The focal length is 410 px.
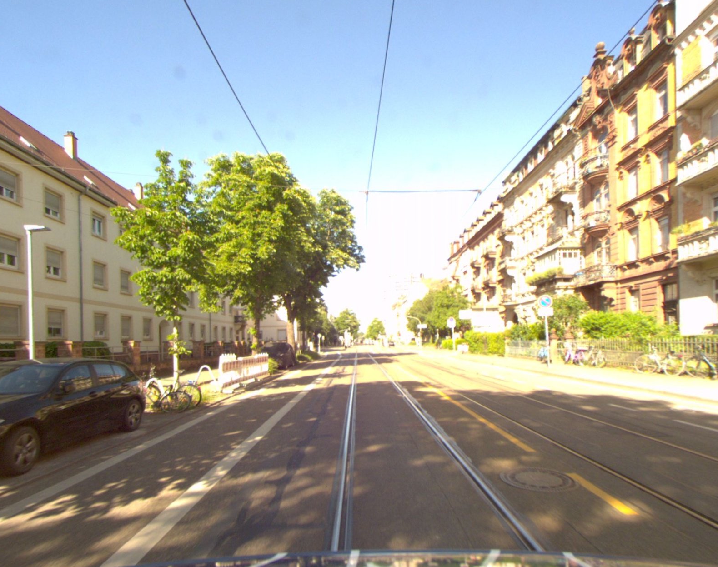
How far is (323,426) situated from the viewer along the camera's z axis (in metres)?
7.92

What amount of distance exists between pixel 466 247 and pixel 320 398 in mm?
55889

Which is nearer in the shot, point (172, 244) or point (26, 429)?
point (26, 429)

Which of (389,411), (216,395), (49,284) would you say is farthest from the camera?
(49,284)

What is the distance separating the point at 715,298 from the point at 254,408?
72.2ft

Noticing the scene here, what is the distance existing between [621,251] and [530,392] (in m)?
20.2

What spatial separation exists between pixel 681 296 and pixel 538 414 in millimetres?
18910

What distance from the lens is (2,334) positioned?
17540 millimetres

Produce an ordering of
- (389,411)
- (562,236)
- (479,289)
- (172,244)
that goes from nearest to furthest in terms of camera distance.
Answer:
(389,411)
(172,244)
(562,236)
(479,289)

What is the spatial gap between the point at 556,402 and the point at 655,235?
1955 cm

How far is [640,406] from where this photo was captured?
29.9ft

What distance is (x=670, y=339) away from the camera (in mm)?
15132

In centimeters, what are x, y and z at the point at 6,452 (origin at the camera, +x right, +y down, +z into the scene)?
(-434, 207, 481)

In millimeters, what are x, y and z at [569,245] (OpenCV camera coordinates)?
(15501, -2633, 31382)

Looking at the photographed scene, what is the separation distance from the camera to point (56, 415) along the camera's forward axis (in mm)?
5711

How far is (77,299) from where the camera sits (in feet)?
73.1

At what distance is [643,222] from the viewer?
25.2 m

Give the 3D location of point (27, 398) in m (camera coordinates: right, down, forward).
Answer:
(-4.72, 1.63, 5.67)

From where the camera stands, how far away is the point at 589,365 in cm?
1886

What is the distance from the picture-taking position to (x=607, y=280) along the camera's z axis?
2723 cm

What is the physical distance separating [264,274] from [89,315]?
10417mm

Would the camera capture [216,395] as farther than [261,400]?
Yes

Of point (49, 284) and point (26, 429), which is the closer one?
point (26, 429)
